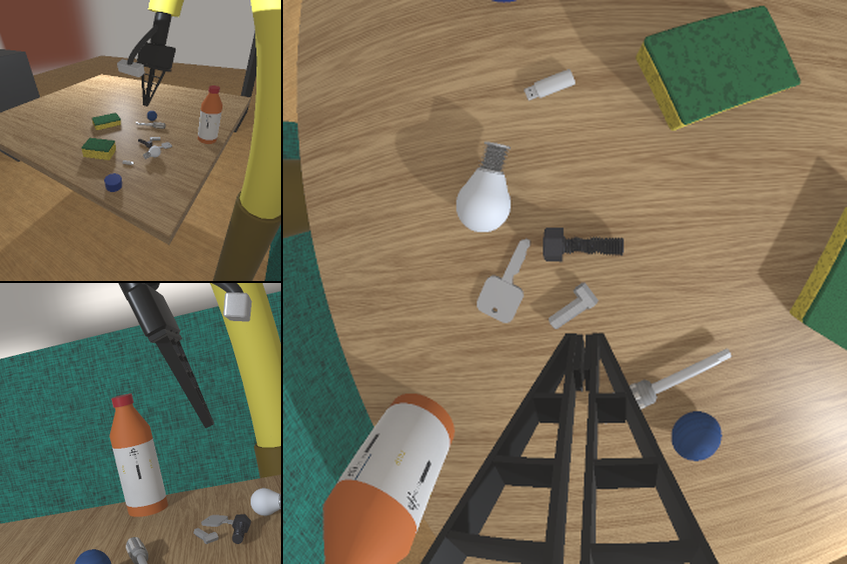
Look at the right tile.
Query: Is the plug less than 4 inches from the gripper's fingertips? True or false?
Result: false
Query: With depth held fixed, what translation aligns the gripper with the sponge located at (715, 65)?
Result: right 2.7 inches, up 3.5 inches
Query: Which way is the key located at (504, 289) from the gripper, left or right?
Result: left
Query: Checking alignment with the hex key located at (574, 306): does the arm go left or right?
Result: left
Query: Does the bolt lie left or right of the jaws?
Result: left
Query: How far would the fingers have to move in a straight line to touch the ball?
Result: 7.0 inches
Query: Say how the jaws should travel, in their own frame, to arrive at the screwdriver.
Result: right 1.4 inches, down 4.8 inches, forward 3.5 inches
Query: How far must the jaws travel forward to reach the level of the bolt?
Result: 4.5 inches
